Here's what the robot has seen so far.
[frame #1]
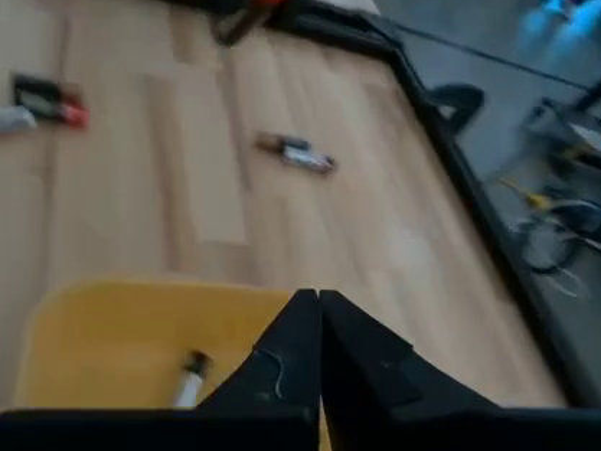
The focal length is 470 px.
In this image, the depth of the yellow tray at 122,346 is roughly 25.2 cm.
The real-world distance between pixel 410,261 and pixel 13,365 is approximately 30.4 cm.
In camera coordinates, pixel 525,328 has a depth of 42.2 cm.
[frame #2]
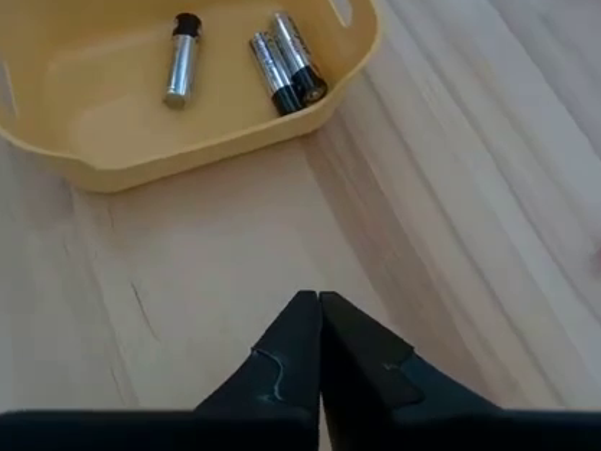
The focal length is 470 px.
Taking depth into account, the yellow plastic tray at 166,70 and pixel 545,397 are 23.5 cm apart.
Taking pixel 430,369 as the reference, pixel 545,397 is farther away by 13.9 cm.
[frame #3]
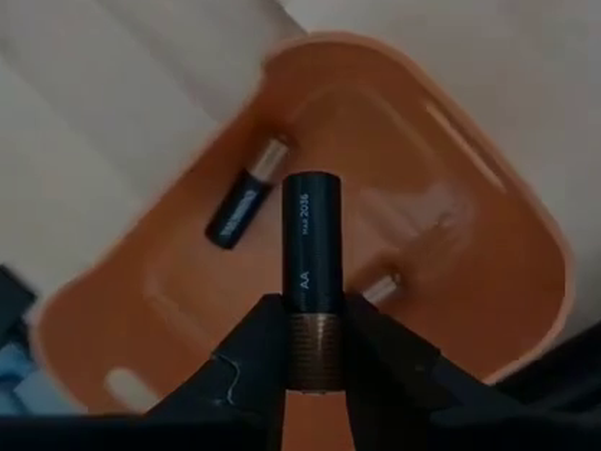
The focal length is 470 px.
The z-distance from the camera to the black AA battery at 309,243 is 10.0 cm.
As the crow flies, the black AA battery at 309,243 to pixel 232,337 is 2.9 cm.
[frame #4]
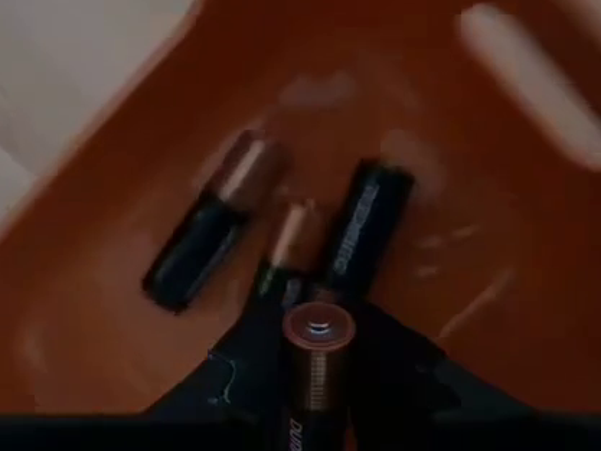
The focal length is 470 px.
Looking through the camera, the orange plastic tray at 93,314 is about 13.2 cm away.
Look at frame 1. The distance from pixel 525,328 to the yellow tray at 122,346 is 34.2 cm.
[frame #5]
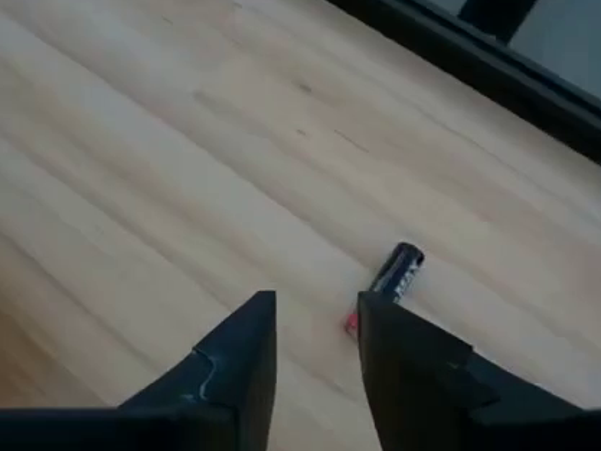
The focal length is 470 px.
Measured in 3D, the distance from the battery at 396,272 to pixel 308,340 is 4.9 cm.
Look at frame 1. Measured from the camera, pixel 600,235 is 241.9 cm away.
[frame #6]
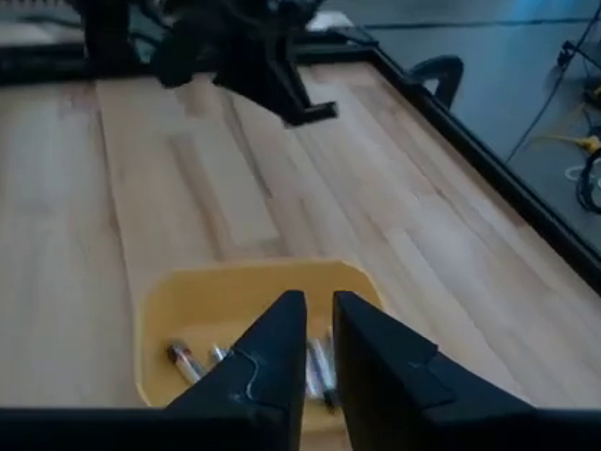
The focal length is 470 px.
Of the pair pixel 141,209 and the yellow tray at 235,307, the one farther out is pixel 141,209.
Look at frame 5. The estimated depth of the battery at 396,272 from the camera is 21.0 cm.
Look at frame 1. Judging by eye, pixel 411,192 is 47.1 cm from the camera.
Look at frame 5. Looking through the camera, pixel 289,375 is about 19.8 cm away.
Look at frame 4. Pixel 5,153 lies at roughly 13.1 cm from the camera.
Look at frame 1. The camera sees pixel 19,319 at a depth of 24.2 cm.
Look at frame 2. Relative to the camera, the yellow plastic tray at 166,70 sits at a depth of 23.6 cm.
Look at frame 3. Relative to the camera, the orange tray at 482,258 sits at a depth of 17.1 cm.
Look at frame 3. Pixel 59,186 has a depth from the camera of 20.0 cm.
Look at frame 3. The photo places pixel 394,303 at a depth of 18.6 cm.
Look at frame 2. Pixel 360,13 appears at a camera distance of 20.2 cm.
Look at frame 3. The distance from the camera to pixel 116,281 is 17.6 cm.
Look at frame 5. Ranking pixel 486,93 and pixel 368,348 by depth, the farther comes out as pixel 486,93.
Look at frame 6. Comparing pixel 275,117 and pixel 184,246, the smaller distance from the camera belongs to pixel 184,246.
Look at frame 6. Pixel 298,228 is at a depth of 43.2 cm.
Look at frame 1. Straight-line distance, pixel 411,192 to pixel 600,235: 238.8 cm.
